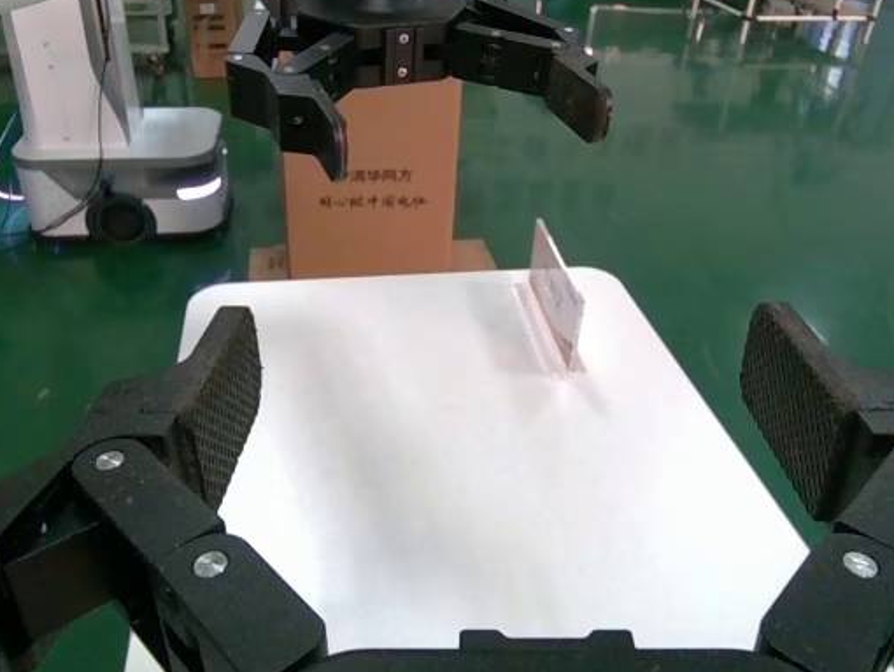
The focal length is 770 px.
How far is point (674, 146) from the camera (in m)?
3.127
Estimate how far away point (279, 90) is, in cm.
27.5
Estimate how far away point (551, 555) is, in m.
0.641
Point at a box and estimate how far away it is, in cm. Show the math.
Location: (367, 221)
Edge pixels: (284, 183), (456, 174)
Size in pixels = √((456 − 284)² + (183 − 174)²) = 172 px
Actual size ≈ 37.2 cm
Depth = focal length × actual size ÷ size in pixels = 770 × 37.2 ÷ 172 = 166.5 cm
